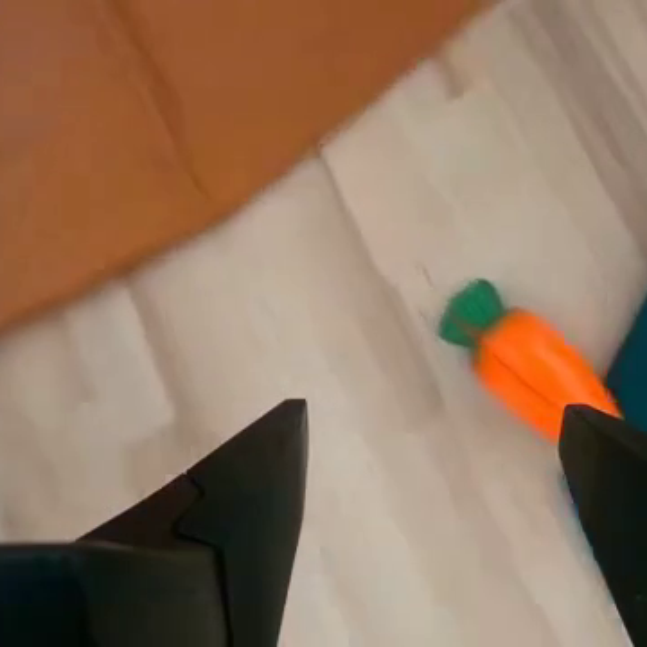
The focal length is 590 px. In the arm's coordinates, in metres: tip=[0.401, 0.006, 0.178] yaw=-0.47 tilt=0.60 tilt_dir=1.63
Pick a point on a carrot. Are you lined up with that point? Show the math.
Carrot: pixel (525, 365)
Spot straight below the gripper: (518, 422)
Gap right in the picture ~ 0.007 m
Gap up in the picture ~ 0.022 m
Picture right, in the arm's axes = (cos(yaw), sin(yaw)) = (cos(-0.47), sin(-0.47)) = (0.892, -0.453)
Picture up, in the arm's axes = (-sin(yaw), cos(yaw)) = (0.453, 0.892)
Move = gap right * picture right + gap up * picture up = 0.007 * (0.892, -0.453) + 0.022 * (0.453, 0.892) = (0.016, 0.016) m
Target = tip + move = (0.401, 0.006) + (0.016, 0.016) = (0.417, 0.022) m
Distance to move = sqrt(0.016**2 + 0.016**2) = 0.023 m
Lined up (within 0.02 m)? 0.023 >= 0.02, so no
